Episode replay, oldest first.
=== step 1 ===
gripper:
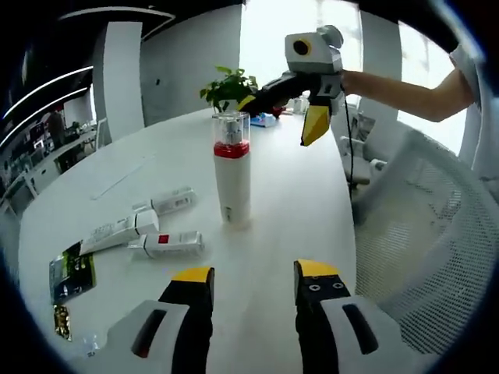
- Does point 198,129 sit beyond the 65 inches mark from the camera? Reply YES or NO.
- NO
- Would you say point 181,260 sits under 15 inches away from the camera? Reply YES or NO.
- YES
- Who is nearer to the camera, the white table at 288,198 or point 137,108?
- The white table at 288,198
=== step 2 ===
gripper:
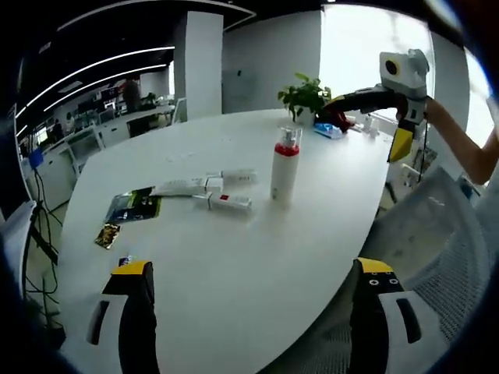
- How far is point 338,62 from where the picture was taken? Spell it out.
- Sixty-four inches
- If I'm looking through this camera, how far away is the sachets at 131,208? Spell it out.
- Twelve inches
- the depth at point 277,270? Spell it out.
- Nine inches
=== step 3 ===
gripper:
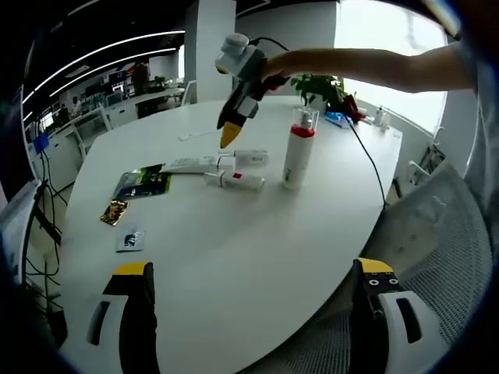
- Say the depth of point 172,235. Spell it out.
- Nine inches
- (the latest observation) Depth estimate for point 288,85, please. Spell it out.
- Ninety-seven inches
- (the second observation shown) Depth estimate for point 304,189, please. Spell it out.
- Sixteen inches
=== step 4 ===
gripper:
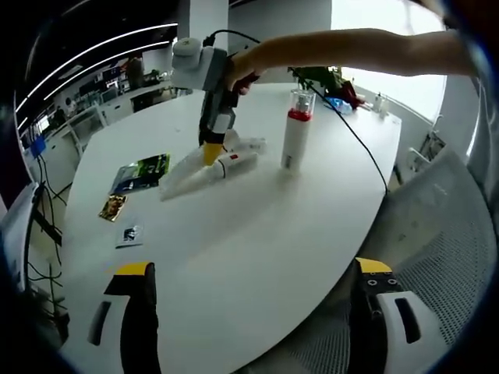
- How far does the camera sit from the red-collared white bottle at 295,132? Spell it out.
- Eleven inches
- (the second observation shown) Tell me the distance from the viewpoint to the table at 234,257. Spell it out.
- Ten inches
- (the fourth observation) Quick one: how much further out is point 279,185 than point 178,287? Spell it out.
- Six inches
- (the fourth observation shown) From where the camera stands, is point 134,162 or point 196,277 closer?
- Point 196,277
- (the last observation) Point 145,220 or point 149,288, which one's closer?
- Point 149,288
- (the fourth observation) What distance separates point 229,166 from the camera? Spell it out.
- Twelve inches
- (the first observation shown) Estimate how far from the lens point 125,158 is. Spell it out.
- Nineteen inches
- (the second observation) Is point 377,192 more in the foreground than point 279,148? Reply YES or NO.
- NO
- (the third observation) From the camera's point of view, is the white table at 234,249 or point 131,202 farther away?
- Point 131,202
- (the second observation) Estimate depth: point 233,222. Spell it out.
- Twelve inches
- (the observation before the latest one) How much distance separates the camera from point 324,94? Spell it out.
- Thirty-two inches
